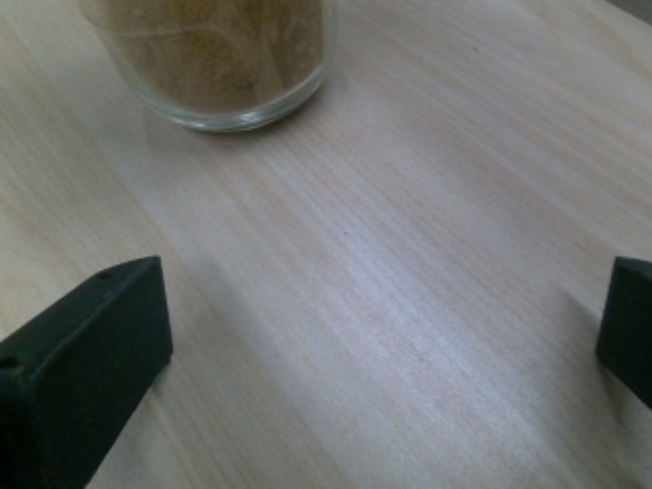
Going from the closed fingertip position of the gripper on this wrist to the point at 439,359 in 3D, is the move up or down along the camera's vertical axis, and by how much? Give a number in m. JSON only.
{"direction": "down", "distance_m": 0.028}

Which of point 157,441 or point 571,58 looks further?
point 571,58

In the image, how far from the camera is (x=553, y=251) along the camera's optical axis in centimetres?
14.4

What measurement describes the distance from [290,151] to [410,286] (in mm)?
70

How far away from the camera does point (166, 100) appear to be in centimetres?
16.3

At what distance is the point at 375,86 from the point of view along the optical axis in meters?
0.184

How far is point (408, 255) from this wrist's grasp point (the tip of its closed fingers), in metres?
0.038

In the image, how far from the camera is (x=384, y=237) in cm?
15.1

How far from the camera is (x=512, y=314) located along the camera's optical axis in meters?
0.135

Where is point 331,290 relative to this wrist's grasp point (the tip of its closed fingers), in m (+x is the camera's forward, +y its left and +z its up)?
(0.031, 0.012, -0.008)

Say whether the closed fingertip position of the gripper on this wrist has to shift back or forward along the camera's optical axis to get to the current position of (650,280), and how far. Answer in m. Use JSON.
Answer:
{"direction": "back", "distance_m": 0.033}

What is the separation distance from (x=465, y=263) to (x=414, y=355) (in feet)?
0.117

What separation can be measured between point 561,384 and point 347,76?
0.463ft

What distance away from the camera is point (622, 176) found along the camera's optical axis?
0.514ft

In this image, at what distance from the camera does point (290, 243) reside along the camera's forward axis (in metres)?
0.152

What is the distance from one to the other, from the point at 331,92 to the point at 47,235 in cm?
11.9

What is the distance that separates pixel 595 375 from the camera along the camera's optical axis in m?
0.125

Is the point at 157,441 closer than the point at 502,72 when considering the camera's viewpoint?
Yes

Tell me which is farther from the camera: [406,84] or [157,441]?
[406,84]

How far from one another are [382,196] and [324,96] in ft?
0.179

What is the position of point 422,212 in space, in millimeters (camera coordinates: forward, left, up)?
(154, -34, 11)

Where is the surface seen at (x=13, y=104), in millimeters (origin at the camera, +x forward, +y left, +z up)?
(190, 131, 59)

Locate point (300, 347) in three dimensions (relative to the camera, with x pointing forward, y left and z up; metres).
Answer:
(0.135, 0.008, -0.031)

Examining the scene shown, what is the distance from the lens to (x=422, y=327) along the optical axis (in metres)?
0.135

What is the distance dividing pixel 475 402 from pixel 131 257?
4.73 inches
